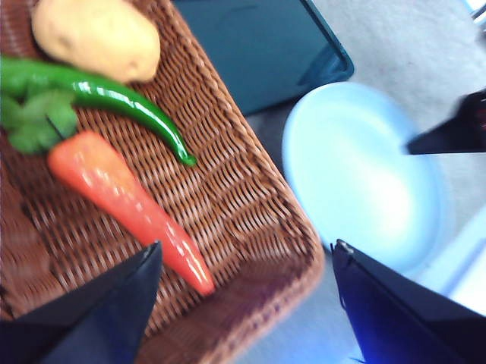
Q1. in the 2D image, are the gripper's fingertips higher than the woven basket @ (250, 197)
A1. No.

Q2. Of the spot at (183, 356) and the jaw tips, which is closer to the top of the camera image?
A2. The jaw tips are closer to the top edge than the spot at (183, 356).

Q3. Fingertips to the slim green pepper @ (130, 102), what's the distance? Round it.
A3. The gap between the jaw tips and the slim green pepper @ (130, 102) is about 19 cm.

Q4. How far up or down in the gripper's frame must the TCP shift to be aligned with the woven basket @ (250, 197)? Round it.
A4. In gripper coordinates, the vertical correction needed to align with the woven basket @ (250, 197) is 4 cm down.

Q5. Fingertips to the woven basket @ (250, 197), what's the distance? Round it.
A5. The gap between the jaw tips and the woven basket @ (250, 197) is about 15 cm.

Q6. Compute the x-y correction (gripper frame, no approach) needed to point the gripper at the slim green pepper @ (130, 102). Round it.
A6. To line the gripper up with the slim green pepper @ (130, 102) in its own frame, it should move 9 cm left and 4 cm up.

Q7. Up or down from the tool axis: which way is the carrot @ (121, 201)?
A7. In the gripper's own frame, the vertical direction toward the carrot @ (121, 201) is down.

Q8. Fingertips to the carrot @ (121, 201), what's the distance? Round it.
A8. The gap between the jaw tips and the carrot @ (121, 201) is about 13 cm.

